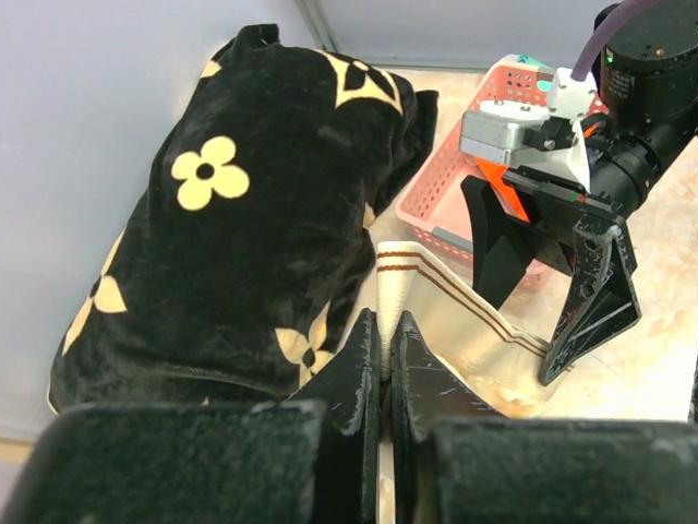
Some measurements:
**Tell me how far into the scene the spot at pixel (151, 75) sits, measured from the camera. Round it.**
70cm

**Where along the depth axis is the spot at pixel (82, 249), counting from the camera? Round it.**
67cm

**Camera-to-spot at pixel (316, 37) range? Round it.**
97cm

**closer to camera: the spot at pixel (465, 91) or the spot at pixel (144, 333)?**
the spot at pixel (144, 333)

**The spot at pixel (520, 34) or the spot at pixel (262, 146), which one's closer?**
the spot at pixel (262, 146)

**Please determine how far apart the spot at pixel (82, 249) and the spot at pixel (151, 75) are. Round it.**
26cm

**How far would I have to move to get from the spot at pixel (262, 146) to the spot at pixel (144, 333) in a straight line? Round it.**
25cm

